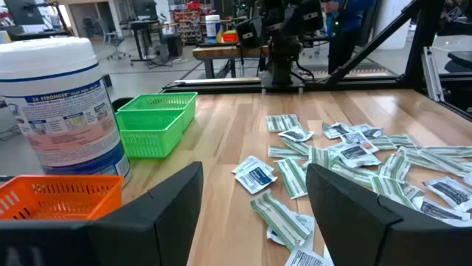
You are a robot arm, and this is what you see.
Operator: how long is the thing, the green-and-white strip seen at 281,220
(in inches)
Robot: 3.4 in
